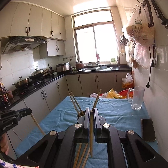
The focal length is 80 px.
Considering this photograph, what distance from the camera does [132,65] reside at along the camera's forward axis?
4.117ft

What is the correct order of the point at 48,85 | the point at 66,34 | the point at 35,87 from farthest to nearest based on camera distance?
the point at 66,34, the point at 48,85, the point at 35,87

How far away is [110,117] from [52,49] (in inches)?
74.27

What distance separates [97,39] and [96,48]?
260 mm

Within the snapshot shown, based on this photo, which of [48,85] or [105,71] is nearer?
[48,85]

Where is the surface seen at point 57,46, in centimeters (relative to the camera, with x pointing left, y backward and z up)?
(71.1, -185.0, 99.0)

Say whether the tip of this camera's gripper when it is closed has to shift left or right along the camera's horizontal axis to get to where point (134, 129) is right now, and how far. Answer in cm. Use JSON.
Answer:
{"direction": "right", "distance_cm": 24.8}

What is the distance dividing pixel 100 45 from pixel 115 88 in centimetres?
122.3

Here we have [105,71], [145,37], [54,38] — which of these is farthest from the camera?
[54,38]

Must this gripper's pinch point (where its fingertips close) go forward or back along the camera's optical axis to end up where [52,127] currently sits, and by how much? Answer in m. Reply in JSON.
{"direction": "forward", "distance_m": 0.280}

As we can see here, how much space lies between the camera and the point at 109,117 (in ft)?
1.44

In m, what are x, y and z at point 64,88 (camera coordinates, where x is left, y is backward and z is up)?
(0.458, -1.768, -0.103)

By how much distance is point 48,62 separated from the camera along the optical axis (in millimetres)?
1996

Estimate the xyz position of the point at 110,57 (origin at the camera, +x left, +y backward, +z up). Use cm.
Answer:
(-68.7, -195.6, 70.4)

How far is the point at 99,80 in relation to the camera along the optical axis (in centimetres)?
159.2

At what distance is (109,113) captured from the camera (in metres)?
0.48

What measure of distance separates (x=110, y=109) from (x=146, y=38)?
58.5 centimetres

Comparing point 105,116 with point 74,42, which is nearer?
point 105,116

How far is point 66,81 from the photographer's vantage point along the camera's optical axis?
1.88m

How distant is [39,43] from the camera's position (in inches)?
48.44

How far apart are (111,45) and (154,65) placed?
1658 millimetres

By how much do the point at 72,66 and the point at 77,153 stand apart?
2222 mm

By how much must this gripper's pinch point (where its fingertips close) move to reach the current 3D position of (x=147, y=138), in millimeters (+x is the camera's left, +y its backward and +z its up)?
(-285, -84, -209)

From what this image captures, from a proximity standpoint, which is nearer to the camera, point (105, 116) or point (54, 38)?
point (105, 116)

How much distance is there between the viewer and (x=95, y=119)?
0.09 metres

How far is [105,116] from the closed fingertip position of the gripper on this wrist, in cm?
38.3

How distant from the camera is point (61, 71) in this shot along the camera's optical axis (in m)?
1.79
